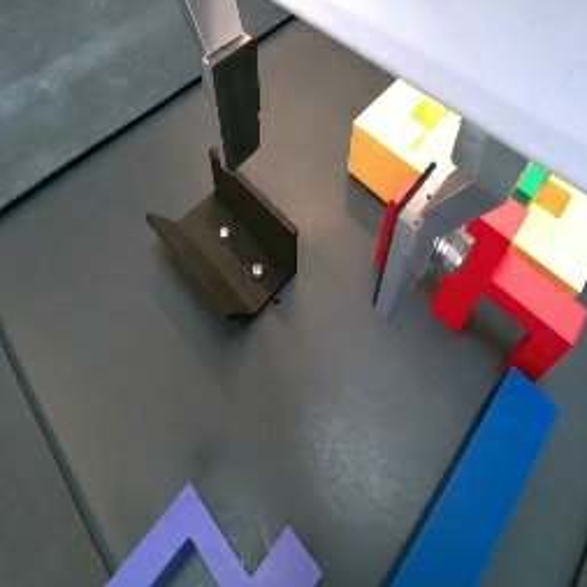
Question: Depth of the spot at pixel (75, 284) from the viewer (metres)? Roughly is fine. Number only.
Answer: 0.35

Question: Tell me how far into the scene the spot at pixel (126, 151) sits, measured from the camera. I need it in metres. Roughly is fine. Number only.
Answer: 0.43

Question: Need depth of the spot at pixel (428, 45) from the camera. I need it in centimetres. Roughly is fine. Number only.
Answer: 6

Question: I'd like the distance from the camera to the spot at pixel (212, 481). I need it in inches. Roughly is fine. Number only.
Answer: 11

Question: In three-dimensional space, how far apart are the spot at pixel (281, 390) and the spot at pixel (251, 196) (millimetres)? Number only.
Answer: 138

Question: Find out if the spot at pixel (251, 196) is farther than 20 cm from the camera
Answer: yes

